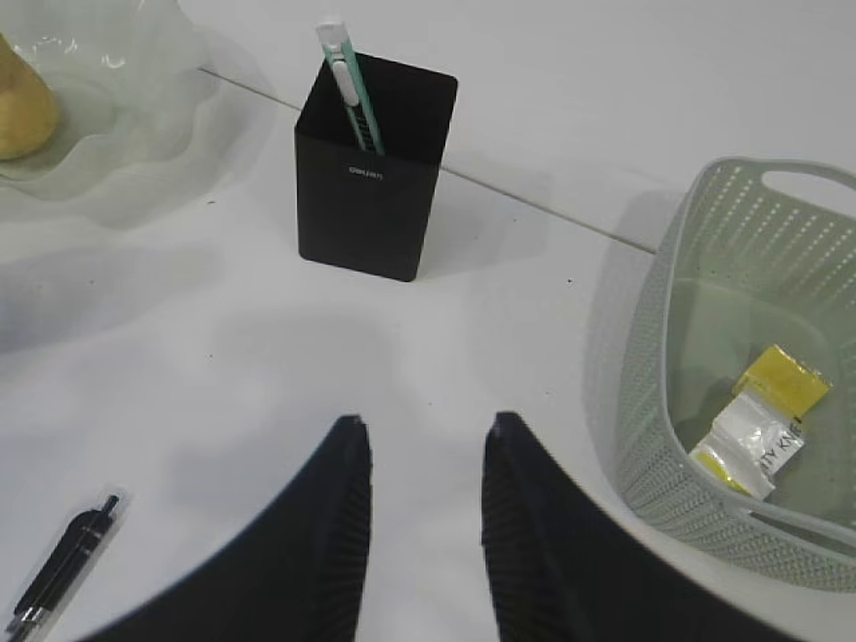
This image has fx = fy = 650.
<question>Do you know how far the fingertips are from the pear at (20, 113)?
(a) 59.8cm
(b) 16.3cm
(c) 38.8cm
(d) 25.2cm</question>
<answer>(c)</answer>
<question>Distance from the end of the fingers to the pen holder at (372, 174), please.
(a) 11.0cm
(b) 23.3cm</question>
<answer>(b)</answer>
<question>I need the approach-axis distance from the fingertips to the basket at (709, 361).
(a) 35.2cm
(b) 24.1cm</question>
<answer>(b)</answer>
<question>How far laterally do the gripper fingers have to travel to be aligned with the basket at (709, 361)?
(a) right by 17.7cm
(b) left by 17.7cm</question>
<answer>(a)</answer>
